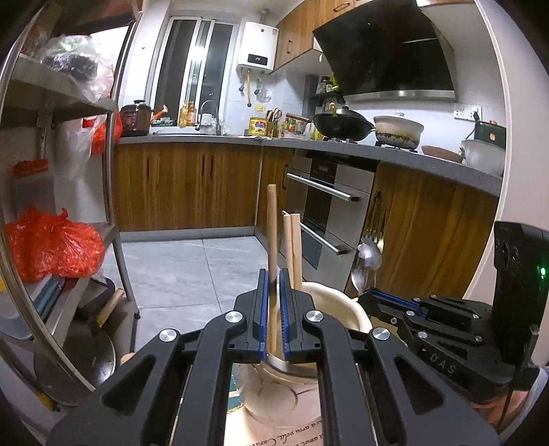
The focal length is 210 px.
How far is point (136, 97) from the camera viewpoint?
1.273 meters

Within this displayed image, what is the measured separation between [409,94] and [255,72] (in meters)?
1.471

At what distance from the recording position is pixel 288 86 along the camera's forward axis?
1.658 meters

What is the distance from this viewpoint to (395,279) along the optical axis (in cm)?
55.2

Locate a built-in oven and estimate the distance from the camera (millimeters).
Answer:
(326,213), 872 millimeters

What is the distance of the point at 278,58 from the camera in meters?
1.504

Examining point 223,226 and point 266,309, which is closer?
point 266,309

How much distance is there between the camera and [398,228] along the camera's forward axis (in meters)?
0.543

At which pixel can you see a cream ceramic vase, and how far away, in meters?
(347, 304), 0.132 meters

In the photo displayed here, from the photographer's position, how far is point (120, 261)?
650mm

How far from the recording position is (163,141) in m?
1.208

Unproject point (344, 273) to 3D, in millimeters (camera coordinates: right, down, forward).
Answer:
(285, 190, 780)

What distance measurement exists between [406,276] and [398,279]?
1.36 inches

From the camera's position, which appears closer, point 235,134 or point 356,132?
point 356,132

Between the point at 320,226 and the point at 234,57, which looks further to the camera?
the point at 234,57

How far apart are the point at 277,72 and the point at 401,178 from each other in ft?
5.922

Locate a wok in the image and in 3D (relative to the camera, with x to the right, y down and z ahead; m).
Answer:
[343,125], at (0.384, -0.534, 0.994)

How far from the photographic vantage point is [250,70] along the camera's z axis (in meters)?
1.636

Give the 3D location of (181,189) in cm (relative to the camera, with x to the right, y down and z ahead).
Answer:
(-63.8, -25.4, 138.0)

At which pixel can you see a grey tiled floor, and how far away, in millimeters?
[192, 268], 1229 millimeters

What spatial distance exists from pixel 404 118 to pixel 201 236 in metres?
1.513

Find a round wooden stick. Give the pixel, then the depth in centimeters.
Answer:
(272, 223), 15.2 centimeters
